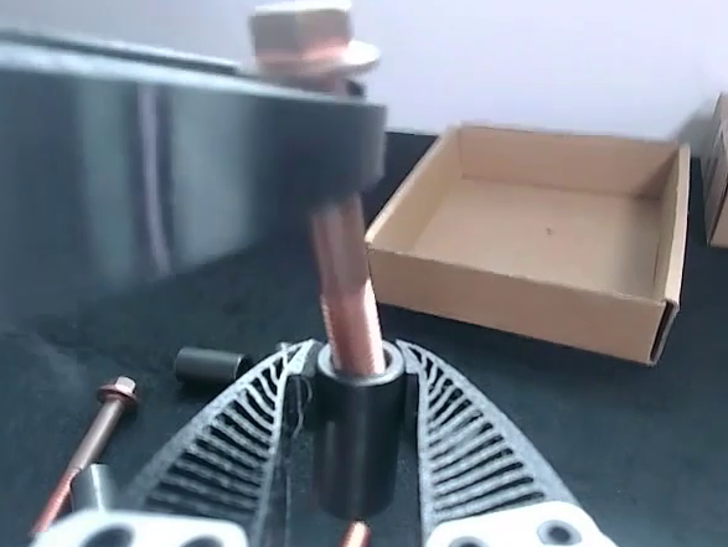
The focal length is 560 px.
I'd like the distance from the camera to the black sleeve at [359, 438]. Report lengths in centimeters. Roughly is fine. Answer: 12 centimeters.
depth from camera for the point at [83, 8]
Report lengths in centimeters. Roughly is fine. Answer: 57 centimeters.
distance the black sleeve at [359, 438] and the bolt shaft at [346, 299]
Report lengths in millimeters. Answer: 31 millimeters.
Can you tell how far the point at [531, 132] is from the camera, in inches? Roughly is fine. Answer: 15 inches.
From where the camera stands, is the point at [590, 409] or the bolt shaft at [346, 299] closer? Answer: The bolt shaft at [346, 299].
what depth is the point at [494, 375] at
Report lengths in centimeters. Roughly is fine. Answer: 27 centimeters.
